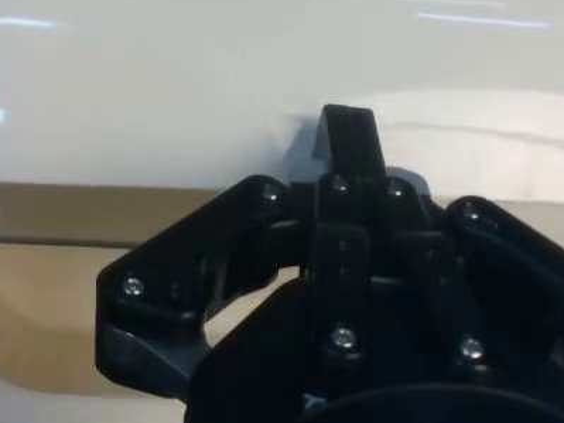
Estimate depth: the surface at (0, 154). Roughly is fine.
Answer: It's about 25 cm away.
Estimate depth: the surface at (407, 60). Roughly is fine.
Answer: It's about 28 cm away.
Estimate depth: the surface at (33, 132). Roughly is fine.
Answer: It's about 26 cm away.
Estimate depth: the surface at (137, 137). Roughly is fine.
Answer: It's about 27 cm away.
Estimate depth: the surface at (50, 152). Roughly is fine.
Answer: It's about 26 cm away.
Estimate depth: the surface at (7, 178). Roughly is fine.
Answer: It's about 25 cm away.
